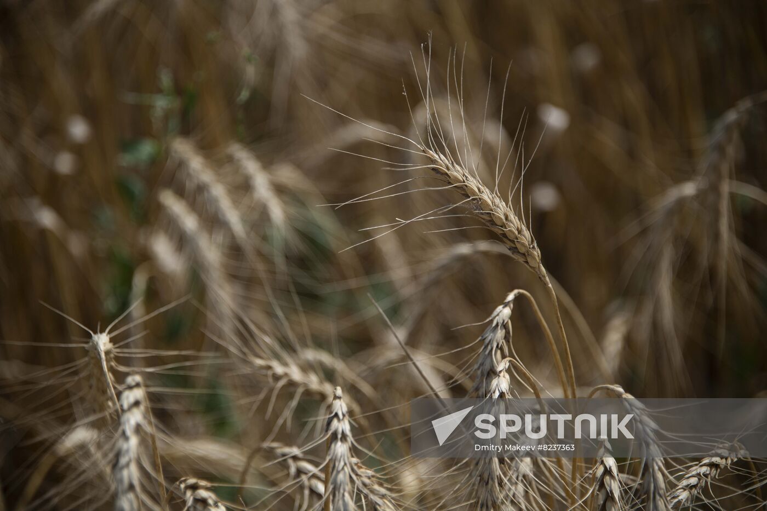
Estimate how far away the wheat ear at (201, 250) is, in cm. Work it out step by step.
Endpoints: (168, 190), (232, 308)
Physical size ≈ 7.6 cm
Apparent size = √((232 - 168)² + (308 - 190)²) = 134 px
Focal length ≈ 2930 px
Distance from the camera = focal length × physical size / apparent size = 2930 × 7.6 / 134 = 166.2 cm
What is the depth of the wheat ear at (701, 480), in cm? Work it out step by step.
Endpoints: (671, 508), (738, 446)
Physical size ≈ 4.6 cm
Apparent size = √((738 - 671)² + (508 - 446)²) = 91 px
Distance from the camera = focal length × physical size / apparent size = 2930 × 4.6 / 91 = 148.1 cm
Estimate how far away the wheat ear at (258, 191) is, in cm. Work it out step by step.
Endpoints: (233, 142), (285, 228)
Physical size ≈ 5.8 cm
Apparent size = √((285 - 233)² + (228 - 142)²) = 100 px
Distance from the camera = focal length × physical size / apparent size = 2930 × 5.8 / 100 = 169.9 cm
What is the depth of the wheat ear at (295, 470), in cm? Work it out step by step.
Endpoints: (280, 443), (316, 510)
Physical size ≈ 4.0 cm
Apparent size = √((316 - 280)² + (510 - 443)²) = 76 px
Distance from the camera = focal length × physical size / apparent size = 2930 × 4.0 / 76 = 154.2 cm
